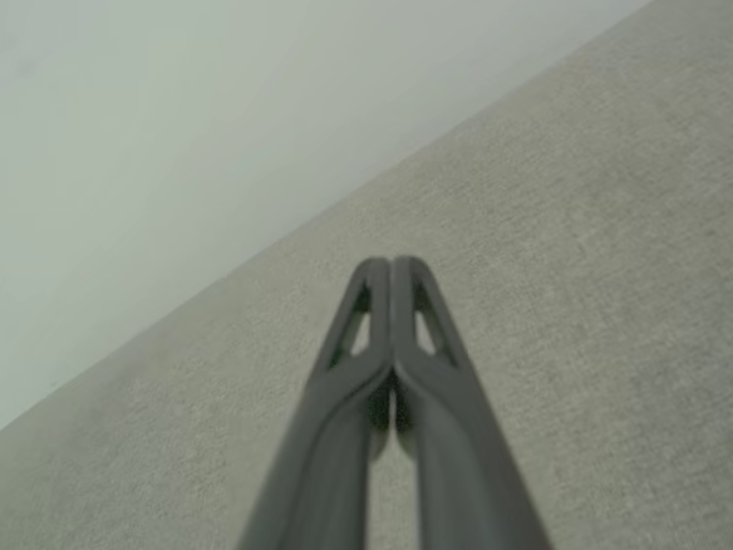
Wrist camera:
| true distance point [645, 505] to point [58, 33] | 67.9 centimeters |
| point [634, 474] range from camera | 19.1 centimeters |
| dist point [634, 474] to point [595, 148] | 18.0 centimeters |
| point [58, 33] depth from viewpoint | 62.6 centimeters |
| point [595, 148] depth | 31.3 centimeters |
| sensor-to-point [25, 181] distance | 73.2 centimeters |
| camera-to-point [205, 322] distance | 48.5 centimeters |
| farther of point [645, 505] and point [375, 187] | point [375, 187] |
